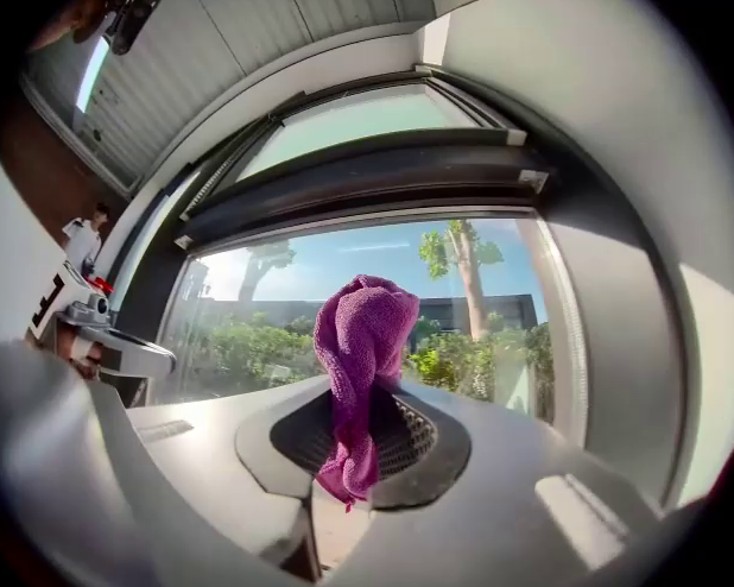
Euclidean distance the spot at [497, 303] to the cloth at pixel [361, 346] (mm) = 276
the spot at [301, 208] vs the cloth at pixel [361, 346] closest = cloth at pixel [361, 346]
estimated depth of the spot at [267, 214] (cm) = 32.7
